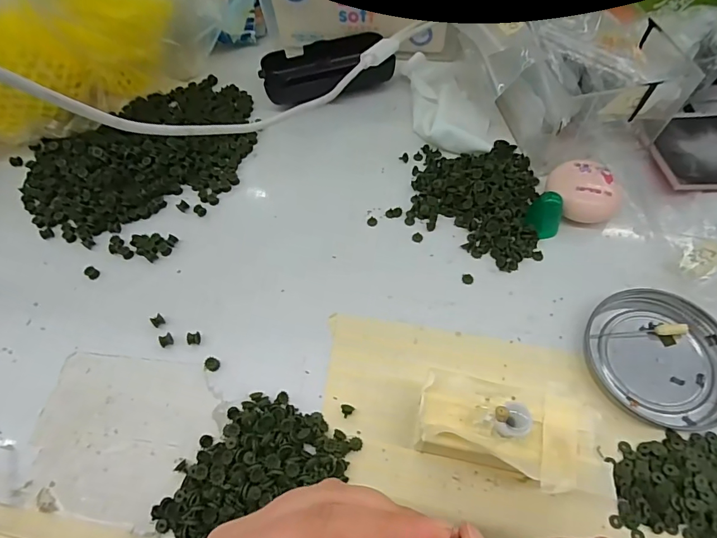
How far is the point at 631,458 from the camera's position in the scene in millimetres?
222

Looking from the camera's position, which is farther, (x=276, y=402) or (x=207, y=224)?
(x=207, y=224)

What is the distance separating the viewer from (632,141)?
32.1 cm

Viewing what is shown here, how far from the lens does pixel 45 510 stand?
22.6 cm

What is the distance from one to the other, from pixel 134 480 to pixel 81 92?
311 millimetres

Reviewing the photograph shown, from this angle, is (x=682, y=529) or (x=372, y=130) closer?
(x=682, y=529)

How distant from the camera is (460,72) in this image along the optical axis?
38.6 centimetres

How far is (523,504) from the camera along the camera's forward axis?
217mm

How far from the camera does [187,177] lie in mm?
331

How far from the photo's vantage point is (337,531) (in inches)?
5.44

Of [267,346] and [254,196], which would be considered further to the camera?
[254,196]

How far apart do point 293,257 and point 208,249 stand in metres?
0.06

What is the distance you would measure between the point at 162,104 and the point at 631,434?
1.374 feet

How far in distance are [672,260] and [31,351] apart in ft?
1.32

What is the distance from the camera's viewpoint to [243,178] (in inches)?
13.16

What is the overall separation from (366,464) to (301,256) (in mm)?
137

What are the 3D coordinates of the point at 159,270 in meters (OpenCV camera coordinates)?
(-0.136, 0.001, 0.296)

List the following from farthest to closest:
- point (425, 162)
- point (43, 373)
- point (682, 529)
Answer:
1. point (425, 162)
2. point (43, 373)
3. point (682, 529)

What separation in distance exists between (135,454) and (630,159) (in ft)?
1.24

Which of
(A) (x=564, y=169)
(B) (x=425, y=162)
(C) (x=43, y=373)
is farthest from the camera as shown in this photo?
(B) (x=425, y=162)

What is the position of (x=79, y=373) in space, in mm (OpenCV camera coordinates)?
(-170, 64, 263)

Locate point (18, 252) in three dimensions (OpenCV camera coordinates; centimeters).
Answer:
(-24.0, -1.2, 30.6)

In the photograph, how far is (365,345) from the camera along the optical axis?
0.863 feet
